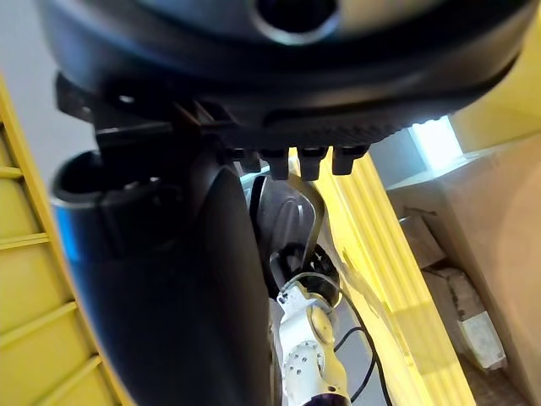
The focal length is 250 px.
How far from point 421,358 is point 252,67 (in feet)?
1.064

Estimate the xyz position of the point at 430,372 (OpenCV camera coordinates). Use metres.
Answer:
(0.162, 0.171, 0.266)

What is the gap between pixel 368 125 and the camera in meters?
0.063

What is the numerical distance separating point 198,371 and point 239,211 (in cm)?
3.9

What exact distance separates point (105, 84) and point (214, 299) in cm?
4.7

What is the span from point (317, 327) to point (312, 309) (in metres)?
0.034

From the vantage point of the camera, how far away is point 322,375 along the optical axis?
0.903 ft

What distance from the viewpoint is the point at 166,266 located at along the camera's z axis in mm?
50

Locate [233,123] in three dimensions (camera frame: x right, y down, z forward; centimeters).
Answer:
(-1.0, -2.0, 5.8)

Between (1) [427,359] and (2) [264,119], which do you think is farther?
(1) [427,359]

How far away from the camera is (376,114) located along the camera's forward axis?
0.184 feet

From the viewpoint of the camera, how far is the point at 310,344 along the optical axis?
30.6 cm

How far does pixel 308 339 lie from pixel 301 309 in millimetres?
52

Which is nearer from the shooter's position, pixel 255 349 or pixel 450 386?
pixel 255 349

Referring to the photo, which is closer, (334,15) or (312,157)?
(334,15)

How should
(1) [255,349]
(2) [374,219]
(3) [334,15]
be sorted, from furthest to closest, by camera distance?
(2) [374,219] → (1) [255,349] → (3) [334,15]

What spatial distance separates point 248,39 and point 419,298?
0.288 meters

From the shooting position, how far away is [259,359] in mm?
71

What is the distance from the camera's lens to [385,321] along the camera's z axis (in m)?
0.276

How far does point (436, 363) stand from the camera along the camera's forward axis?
0.870 feet

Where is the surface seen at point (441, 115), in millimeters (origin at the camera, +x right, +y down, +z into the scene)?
(38, -21, 58)

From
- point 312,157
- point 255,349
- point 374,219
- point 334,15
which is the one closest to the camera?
point 334,15

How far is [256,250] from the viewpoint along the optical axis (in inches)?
3.32
